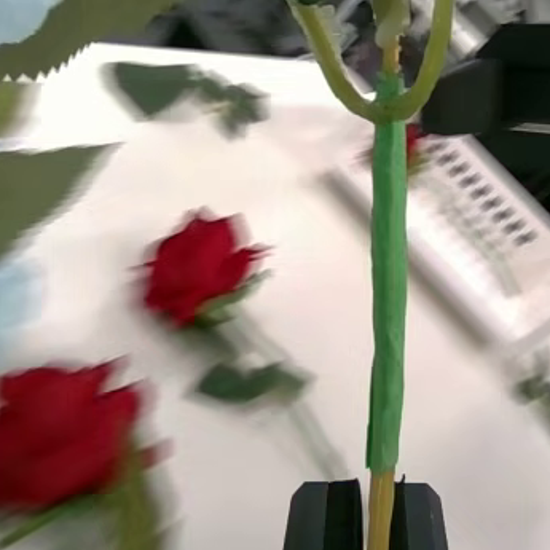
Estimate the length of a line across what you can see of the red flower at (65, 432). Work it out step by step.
True span ≈ 5.9 cm
Endpoints: (65, 367), (65, 499)
Span in the image = 499 - 367 = 132 px
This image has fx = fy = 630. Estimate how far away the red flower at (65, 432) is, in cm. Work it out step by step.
Distance = focal length * true span / span in the image = 630 * 5.9 / 132 = 28.2 cm
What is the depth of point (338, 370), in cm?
54.7
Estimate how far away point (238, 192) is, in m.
0.644
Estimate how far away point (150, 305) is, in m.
0.431
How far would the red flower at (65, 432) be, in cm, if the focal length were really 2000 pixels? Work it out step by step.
Distance = focal length * true span / span in the image = 2000 * 5.9 / 132 = 89.4 cm
